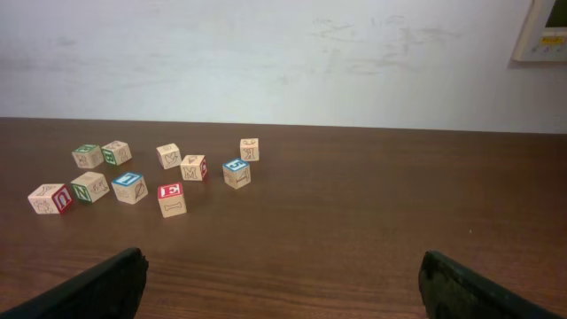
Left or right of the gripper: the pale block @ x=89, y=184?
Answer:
It's left for the pale block @ x=89, y=184.
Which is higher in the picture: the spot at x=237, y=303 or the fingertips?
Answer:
The fingertips are higher in the picture.
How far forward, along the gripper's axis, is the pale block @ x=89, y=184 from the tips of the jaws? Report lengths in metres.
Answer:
0.27 metres in the pointing direction.
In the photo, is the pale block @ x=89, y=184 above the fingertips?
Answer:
Yes.
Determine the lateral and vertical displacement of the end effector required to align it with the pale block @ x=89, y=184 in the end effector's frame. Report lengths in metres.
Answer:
Move the gripper 0.26 metres left and 0.12 metres down.
